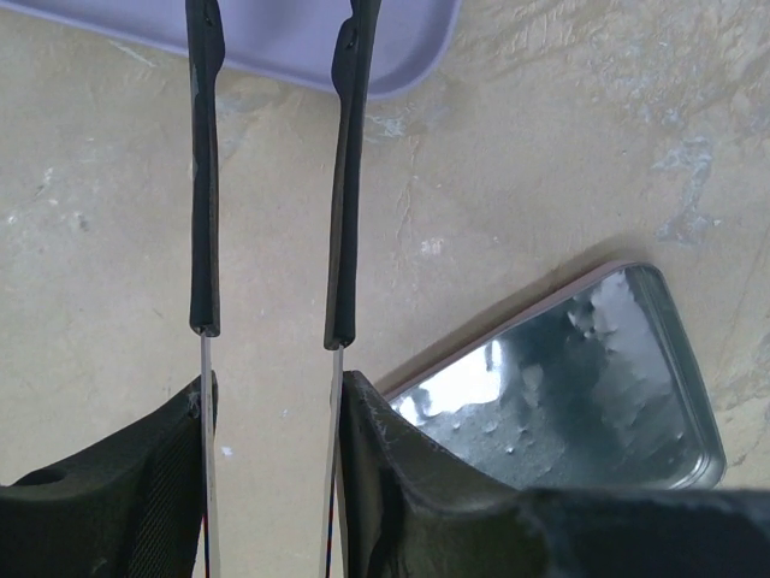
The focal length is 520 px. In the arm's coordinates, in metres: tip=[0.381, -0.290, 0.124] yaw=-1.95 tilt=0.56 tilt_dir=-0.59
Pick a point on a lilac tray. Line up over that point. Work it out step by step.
Lilac tray: at (278, 30)
Spot straight below the gripper: (266, 284)
Gap right in the picture ~ 0.006 m
Gap up in the picture ~ 0.110 m
Picture right, in the arm's axes = (cos(yaw), sin(yaw)) = (cos(-1.95), sin(-1.95)) = (-0.370, -0.929)
Picture up, in the arm's axes = (-sin(yaw), cos(yaw)) = (0.929, -0.370)
Move = gap right * picture right + gap up * picture up = 0.006 * (-0.370, -0.929) + 0.110 * (0.929, -0.370) = (0.100, -0.046) m
New position = tip + move = (0.381, -0.290) + (0.100, -0.046) = (0.481, -0.336) m
Length of the move = sqrt(0.100**2 + (-0.046)**2) = 0.110 m
Lined up to begin with (within 0.02 m)? 0.110 >= 0.02, so no
